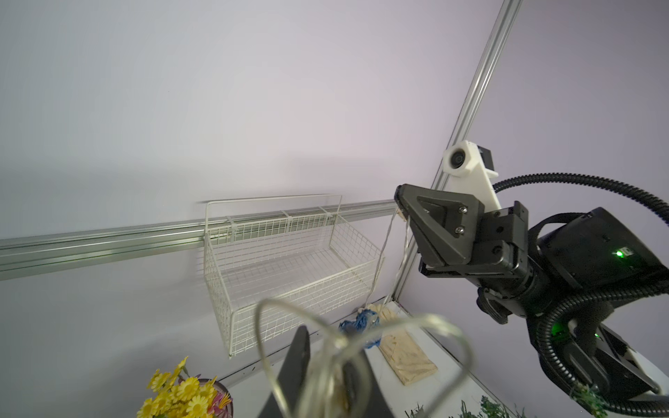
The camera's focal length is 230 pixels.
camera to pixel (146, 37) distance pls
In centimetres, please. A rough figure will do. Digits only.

24

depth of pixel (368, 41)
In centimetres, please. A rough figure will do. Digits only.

40

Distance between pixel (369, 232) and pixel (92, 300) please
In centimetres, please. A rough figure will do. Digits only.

55

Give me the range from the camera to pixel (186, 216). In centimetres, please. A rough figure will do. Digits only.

34

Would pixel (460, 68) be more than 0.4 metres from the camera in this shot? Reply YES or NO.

YES

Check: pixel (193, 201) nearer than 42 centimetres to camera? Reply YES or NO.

YES

